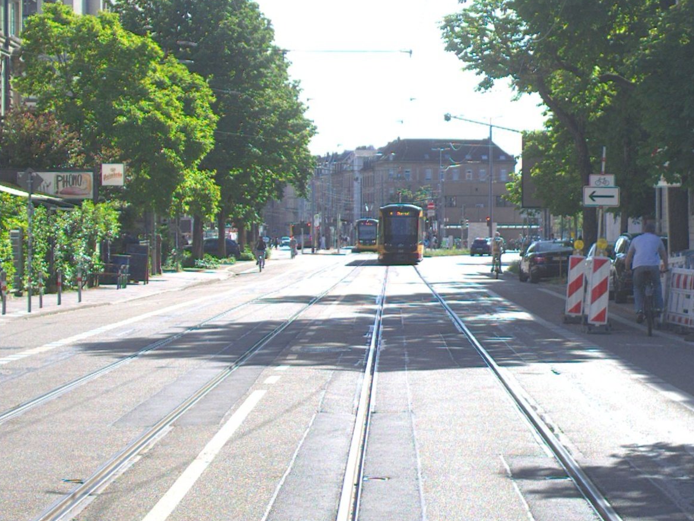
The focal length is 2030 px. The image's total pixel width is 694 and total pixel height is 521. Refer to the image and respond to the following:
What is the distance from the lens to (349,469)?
13.6 metres

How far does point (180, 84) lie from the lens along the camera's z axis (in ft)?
263

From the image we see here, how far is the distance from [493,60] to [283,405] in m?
43.8

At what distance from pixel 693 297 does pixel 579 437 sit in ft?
67.7

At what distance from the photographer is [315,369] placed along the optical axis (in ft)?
75.8

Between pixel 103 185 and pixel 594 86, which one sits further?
pixel 103 185

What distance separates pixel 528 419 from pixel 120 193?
5497 centimetres

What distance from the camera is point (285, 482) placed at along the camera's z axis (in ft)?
41.4

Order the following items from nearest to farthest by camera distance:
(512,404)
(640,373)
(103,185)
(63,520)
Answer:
(63,520) < (512,404) < (640,373) < (103,185)

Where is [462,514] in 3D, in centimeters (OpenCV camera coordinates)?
(64, 140, 1130)

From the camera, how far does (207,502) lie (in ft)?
38.5

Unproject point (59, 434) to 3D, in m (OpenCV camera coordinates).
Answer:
(-2.24, 1.34, 15.95)

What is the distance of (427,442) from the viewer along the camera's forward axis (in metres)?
15.2

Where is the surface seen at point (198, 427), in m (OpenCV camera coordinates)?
(-1.19, 1.33, 16.38)

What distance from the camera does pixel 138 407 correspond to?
18.2 m

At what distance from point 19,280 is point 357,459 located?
35.9 m

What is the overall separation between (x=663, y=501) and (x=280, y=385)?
900 cm

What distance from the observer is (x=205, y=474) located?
43.2 feet

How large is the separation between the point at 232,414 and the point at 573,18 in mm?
24923

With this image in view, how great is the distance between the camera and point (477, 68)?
202 feet

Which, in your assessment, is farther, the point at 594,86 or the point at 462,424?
the point at 594,86

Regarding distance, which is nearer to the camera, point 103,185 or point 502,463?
point 502,463

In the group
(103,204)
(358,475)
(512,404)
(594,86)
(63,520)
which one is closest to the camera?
(63,520)
